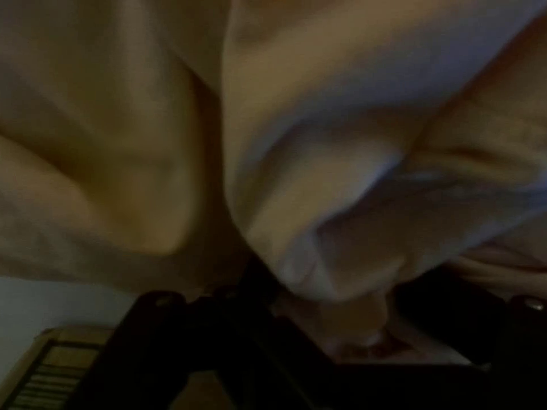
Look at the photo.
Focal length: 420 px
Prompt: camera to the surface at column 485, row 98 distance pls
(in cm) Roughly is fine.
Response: approx. 8 cm

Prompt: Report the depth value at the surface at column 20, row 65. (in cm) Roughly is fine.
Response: approx. 11 cm

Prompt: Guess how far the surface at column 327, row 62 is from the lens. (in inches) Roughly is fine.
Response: approx. 3 in

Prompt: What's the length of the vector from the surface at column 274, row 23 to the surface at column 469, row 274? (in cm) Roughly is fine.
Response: approx. 10 cm

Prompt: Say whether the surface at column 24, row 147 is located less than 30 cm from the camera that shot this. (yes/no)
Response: yes

